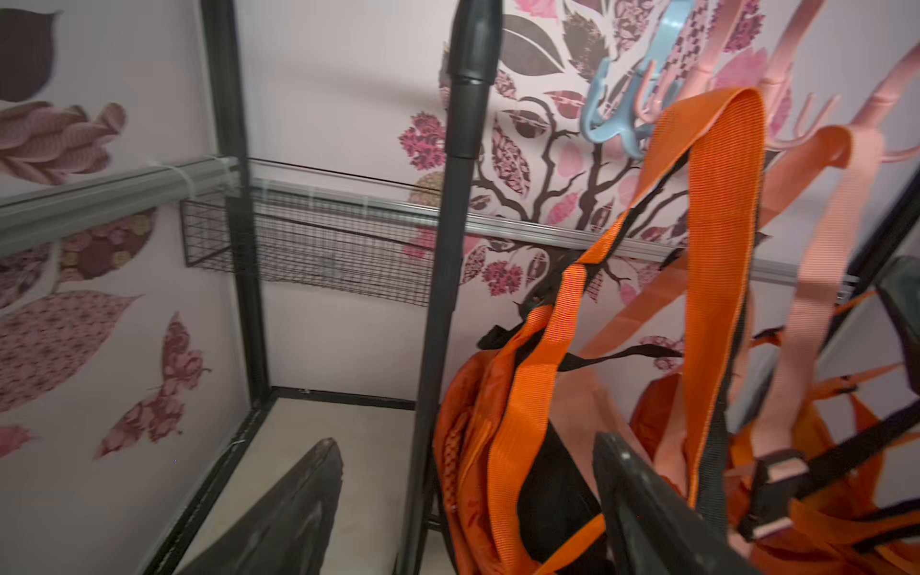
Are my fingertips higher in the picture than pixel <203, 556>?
Yes.
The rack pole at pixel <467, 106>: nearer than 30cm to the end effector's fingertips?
Yes.
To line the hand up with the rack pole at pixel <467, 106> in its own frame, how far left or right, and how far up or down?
0.3cm to the right / 8.6cm up.
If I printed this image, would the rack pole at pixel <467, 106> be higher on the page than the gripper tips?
Yes.
